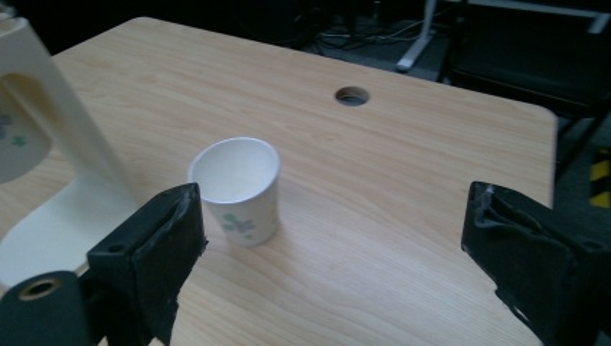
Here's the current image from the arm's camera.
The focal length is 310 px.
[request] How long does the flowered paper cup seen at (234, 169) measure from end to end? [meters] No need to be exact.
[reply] 0.09 meters
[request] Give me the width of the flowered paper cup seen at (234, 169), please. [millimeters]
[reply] 65 millimeters
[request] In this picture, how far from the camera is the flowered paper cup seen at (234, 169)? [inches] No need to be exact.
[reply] 11 inches
